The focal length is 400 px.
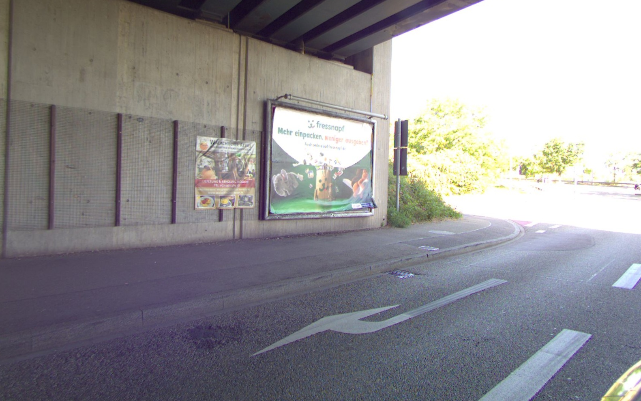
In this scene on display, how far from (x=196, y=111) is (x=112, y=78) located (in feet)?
5.46

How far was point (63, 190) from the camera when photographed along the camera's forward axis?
264 inches

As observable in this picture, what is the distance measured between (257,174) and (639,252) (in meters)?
9.15

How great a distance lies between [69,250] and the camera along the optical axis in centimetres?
680

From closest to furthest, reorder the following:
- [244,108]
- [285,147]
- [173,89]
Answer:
1. [173,89]
2. [244,108]
3. [285,147]

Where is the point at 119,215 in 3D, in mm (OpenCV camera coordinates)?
(-3668, 269, 7247)

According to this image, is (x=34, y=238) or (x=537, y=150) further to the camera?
(x=537, y=150)

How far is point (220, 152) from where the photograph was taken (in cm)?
857

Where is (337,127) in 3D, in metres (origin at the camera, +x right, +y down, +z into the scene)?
(0.46, -1.89, 10.83)

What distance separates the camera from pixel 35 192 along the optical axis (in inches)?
253

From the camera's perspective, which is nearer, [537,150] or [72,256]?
[72,256]

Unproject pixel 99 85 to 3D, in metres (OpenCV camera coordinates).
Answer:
(-3.94, -1.97, 6.97)

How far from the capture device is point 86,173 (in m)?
6.91

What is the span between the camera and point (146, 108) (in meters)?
7.52

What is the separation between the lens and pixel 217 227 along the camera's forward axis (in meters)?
8.68

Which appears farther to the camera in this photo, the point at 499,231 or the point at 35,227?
the point at 499,231

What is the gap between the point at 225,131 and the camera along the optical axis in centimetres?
867

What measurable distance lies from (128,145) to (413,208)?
31.9 ft

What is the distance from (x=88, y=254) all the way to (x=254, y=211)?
142 inches

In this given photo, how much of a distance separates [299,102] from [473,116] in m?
56.8

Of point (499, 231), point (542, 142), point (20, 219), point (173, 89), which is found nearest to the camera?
point (20, 219)

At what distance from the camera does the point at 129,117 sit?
733cm

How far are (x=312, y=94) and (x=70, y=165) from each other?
5828 millimetres
